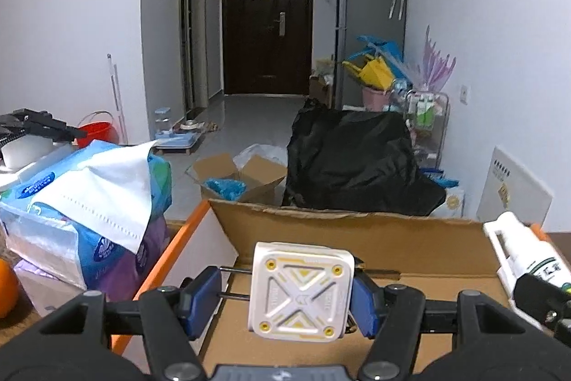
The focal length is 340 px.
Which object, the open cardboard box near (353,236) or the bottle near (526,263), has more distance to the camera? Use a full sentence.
When the open cardboard box near (353,236) and the bottle near (526,263) are compared by camera distance, the farther is the open cardboard box.
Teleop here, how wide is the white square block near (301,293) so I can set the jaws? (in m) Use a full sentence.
To fit around the white square block near (301,293), the fingers should spread 0.038 metres.
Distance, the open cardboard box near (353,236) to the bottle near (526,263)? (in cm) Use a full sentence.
The actual distance between the open cardboard box near (353,236) and the bottle near (526,263) is close to 17.2 centimetres.
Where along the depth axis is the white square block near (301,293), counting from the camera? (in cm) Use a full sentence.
In this image, the depth of the white square block near (301,293) is roughly 12.5 centimetres.
